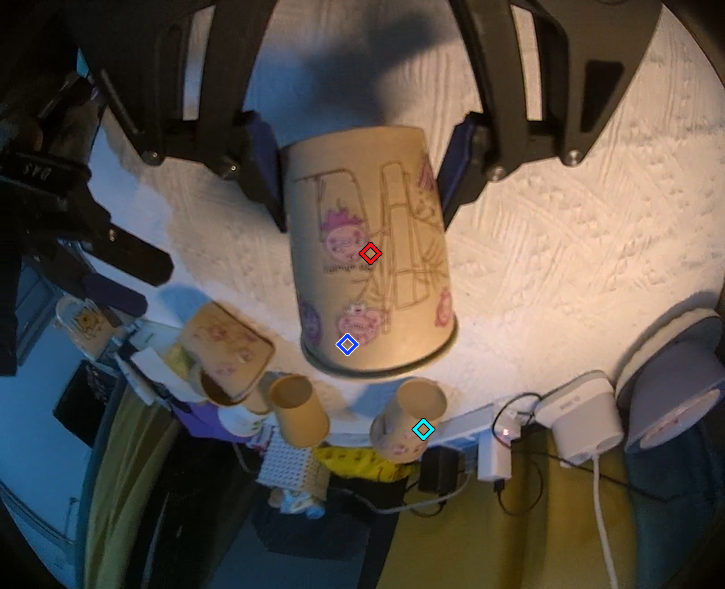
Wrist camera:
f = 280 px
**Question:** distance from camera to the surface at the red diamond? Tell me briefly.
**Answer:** About 8.4 centimeters from the camera.

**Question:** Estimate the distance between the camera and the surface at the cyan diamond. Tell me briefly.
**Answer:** Looks like 23.9 centimeters.

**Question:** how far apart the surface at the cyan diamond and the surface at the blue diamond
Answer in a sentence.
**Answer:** It's about 19.1 centimeters.

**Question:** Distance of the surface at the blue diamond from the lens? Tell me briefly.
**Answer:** Maybe 9.6 centimeters.

